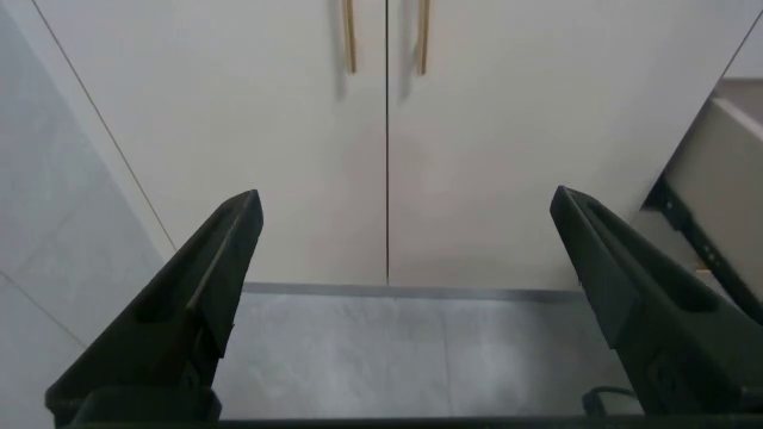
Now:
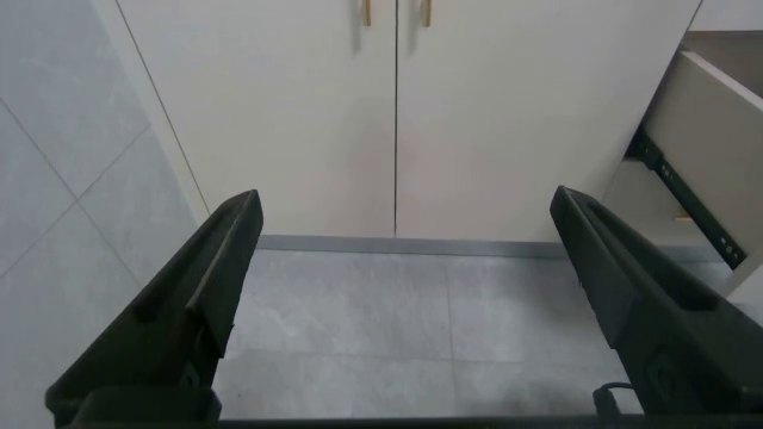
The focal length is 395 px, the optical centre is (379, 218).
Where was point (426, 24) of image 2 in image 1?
[421, 71]
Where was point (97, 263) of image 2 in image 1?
[39, 343]
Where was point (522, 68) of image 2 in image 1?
[532, 115]
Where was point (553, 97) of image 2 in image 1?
[566, 145]
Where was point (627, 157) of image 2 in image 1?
[646, 207]
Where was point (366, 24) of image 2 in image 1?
[351, 70]
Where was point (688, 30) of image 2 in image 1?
[723, 75]
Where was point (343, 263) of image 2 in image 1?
[332, 308]
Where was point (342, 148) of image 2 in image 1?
[328, 197]
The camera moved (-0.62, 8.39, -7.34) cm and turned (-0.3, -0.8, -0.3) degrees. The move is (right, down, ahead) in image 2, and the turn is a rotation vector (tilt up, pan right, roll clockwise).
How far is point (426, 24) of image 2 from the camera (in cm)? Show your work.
Same point in image 1: (421, 71)
Lens distortion: small
Corrected for the turn = (421, 71) rotated by (0.3, 0.8, 0.3) degrees = (427, 69)
Parallax in y = 69 - 24 = 45 px
Pixels from centre = 69 - 218 = -149 px
Depth = (focal length * move down - pixels from centre * move ahead) / parallax = (395 * 8.39 - (-149) * (-7.34)) / 45 = (3314.05 - 1093.66) / 45 = 2220.39 / 45 = 49.3 cm
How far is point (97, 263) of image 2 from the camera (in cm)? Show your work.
Same point in image 1: (39, 343)
Lens distortion: small
Corrected for the turn = (39, 343) rotated by (0.3, 0.8, 0.3) degrees = (48, 338)
Parallax in y = 338 - 263 = 75 px
Pixels from centre = 338 - 218 = 120 px
Depth = (focal length * move down - pixels from centre * move ahead) / parallax = (395 * 8.39 - 120 * (-7.34)) / 75 = (3314.05 - (-880.8)) / 75 = 4194.85 / 75 = 55.9 cm
